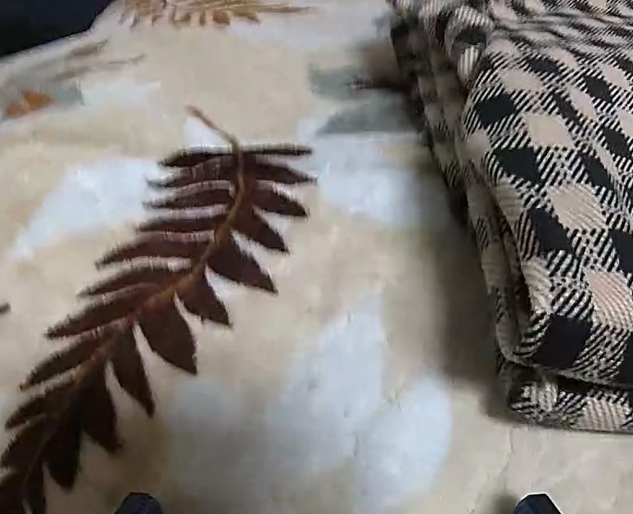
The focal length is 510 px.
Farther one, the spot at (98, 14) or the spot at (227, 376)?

the spot at (98, 14)

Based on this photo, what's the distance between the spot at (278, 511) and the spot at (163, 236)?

approx. 104 millimeters

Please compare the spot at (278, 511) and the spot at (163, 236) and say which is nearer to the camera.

the spot at (278, 511)

